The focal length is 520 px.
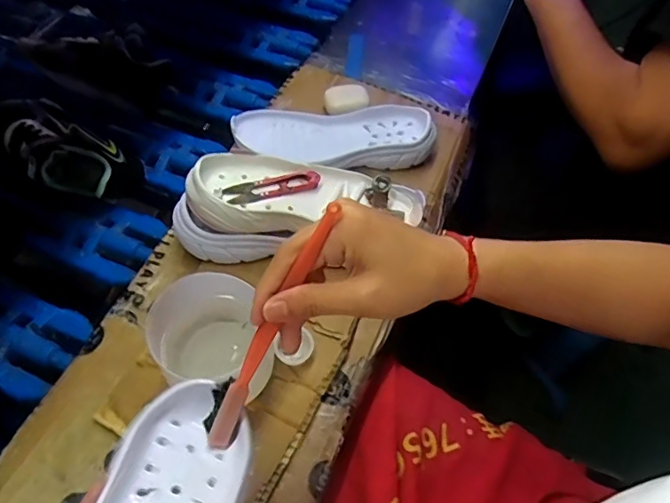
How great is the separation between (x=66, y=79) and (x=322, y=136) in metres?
0.388

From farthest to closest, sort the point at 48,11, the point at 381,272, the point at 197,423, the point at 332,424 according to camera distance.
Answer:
the point at 48,11, the point at 332,424, the point at 197,423, the point at 381,272

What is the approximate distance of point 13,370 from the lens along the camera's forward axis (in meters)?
0.509

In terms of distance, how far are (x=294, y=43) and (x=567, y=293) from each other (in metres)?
0.660

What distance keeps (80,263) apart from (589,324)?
1.684 ft

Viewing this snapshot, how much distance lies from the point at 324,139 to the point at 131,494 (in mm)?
460

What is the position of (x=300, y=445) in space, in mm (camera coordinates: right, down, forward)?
(-29, 165, 441)

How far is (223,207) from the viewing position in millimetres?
473

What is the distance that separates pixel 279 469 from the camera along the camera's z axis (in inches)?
16.86

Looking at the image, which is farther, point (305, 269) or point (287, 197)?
point (287, 197)

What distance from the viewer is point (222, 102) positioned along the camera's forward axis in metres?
0.743

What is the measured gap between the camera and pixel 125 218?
0.623 m

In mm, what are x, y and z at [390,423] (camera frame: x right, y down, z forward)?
(55, 168, 507)

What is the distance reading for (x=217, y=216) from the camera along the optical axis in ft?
1.574

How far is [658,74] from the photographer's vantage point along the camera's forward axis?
522 millimetres

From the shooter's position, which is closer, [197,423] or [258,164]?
[197,423]

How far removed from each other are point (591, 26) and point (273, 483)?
1.962ft

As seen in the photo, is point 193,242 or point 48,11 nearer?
point 193,242

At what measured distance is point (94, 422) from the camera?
1.451 feet

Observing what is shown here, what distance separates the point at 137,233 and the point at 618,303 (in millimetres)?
503

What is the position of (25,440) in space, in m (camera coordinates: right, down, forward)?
(-0.260, 0.158, 0.436)

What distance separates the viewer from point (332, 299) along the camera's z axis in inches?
11.44

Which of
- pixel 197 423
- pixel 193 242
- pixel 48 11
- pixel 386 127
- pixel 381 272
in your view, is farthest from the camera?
pixel 48 11
